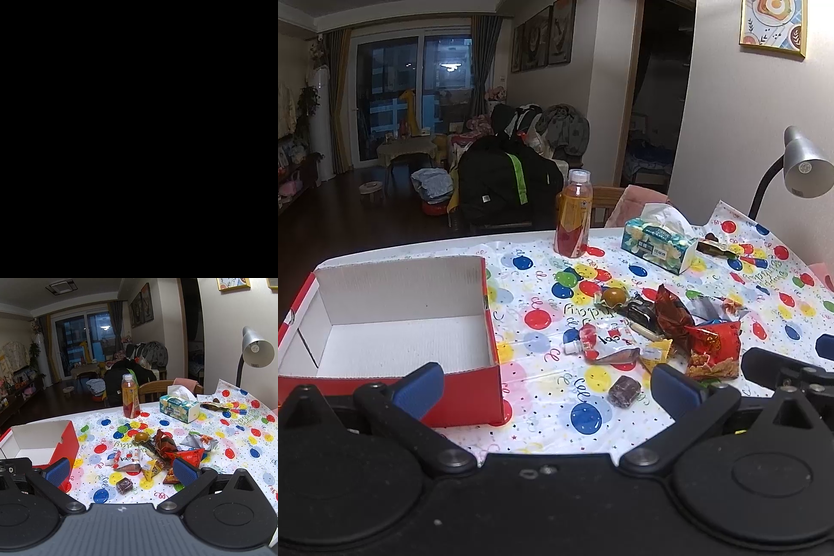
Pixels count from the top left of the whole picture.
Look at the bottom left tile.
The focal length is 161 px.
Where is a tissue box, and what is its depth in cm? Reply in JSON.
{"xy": [180, 406], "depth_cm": 58.7}
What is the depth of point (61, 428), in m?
0.514
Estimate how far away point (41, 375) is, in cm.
410.0
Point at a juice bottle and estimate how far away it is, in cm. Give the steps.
Position in the image: (130, 396)
Edges: (128, 374), (132, 418)
Size in pixels = √((132 − 128)² + (418 − 374)²) = 44 px
True size ≈ 18.5 cm
Distance = focal length × true size ÷ size in pixels = 161 × 18.5 ÷ 44 = 67.7 cm
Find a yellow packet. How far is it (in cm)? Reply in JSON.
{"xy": [152, 469], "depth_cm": 38.0}
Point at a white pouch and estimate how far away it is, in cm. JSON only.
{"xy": [127, 459], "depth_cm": 42.6}
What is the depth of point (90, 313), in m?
4.020
